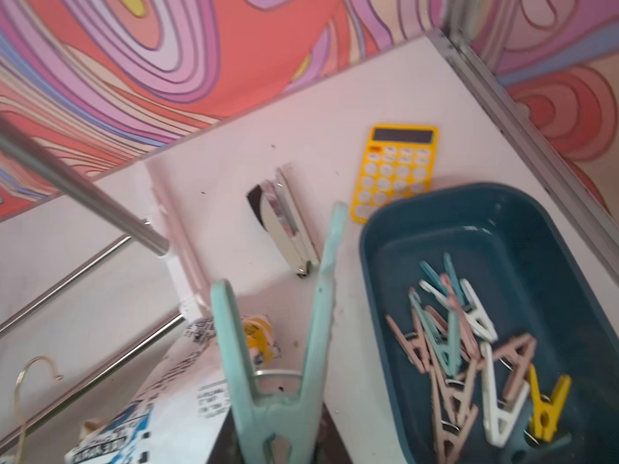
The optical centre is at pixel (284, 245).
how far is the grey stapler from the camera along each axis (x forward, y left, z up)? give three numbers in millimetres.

(395, -17, 26)

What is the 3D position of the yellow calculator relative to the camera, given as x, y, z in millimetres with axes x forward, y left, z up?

(388, -161, 92)

